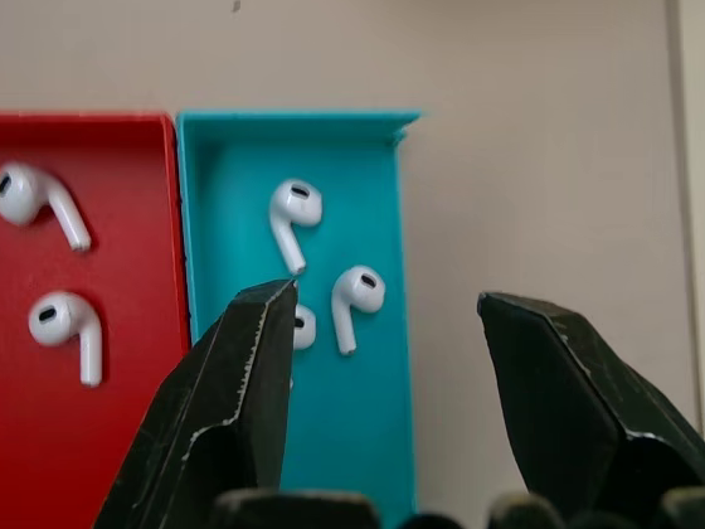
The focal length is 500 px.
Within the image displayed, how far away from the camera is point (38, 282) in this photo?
0.15 meters

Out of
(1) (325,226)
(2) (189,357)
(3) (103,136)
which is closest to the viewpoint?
(2) (189,357)

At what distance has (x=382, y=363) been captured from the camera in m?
0.18

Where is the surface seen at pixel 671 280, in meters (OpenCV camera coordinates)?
(0.138, 0.007, 0.211)

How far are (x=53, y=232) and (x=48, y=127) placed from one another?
3.7 cm

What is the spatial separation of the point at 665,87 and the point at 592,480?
0.677 ft

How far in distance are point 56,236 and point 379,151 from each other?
110 mm

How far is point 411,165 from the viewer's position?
0.600ft

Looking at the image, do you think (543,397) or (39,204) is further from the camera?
(39,204)

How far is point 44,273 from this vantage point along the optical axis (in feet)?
0.51

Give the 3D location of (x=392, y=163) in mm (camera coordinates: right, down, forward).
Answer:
(14, -37, 180)

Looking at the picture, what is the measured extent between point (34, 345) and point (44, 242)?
3.3 centimetres

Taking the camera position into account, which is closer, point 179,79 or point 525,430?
point 525,430

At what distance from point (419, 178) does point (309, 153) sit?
4.2cm

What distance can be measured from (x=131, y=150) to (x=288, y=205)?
52mm

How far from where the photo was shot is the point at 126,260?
0.525 ft

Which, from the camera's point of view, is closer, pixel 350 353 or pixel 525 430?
pixel 525 430

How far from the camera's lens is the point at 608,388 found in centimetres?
6.5

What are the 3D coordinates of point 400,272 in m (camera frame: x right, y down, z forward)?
(0.018, 0.003, 0.181)

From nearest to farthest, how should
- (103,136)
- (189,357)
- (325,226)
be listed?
1. (189,357)
2. (103,136)
3. (325,226)

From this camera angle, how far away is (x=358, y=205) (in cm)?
17.6

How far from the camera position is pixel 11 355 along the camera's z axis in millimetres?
154

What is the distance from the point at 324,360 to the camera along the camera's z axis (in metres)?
0.17
